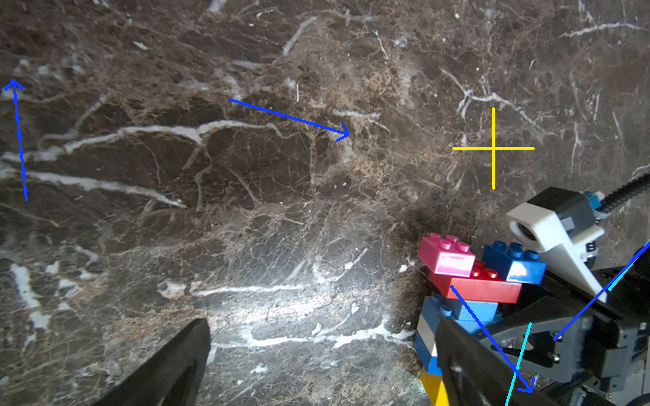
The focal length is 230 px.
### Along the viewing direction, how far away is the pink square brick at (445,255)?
0.183 m.

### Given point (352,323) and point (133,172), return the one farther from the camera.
Point (352,323).

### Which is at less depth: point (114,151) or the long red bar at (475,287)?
Point (114,151).

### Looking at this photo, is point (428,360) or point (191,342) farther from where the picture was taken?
Point (428,360).

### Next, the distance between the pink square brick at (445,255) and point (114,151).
0.243 m.

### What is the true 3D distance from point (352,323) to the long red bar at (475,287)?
0.111 m.

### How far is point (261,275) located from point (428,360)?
0.176 m.

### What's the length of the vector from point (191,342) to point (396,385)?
0.243 m.

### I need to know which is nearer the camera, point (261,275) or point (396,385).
Point (261,275).

